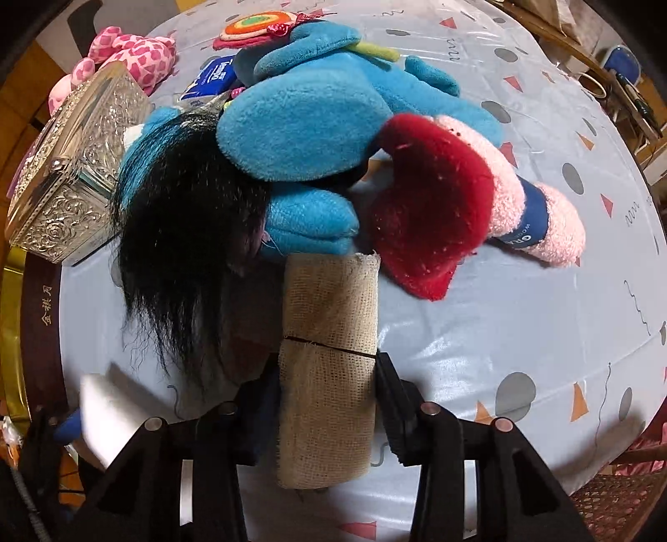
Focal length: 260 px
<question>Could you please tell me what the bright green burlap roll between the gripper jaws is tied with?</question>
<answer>It's beige, tied with dark cord.</answer>
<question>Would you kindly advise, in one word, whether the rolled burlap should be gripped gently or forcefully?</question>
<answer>Gently</answer>
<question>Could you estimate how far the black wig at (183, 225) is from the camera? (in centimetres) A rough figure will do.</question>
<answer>7 centimetres from the camera.</answer>
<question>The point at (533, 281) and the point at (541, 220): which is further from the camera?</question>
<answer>Probably the point at (533, 281).</answer>
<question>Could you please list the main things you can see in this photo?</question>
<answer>There is a blue plush toy, long black hair, a rolled piece of burlap, a red and pink fuzzy item, an ornate metallic box and a pink spotted item on a patterned tablecloth.</answer>
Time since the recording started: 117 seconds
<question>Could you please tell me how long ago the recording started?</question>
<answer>The recording started 117 seconds ago.</answer>
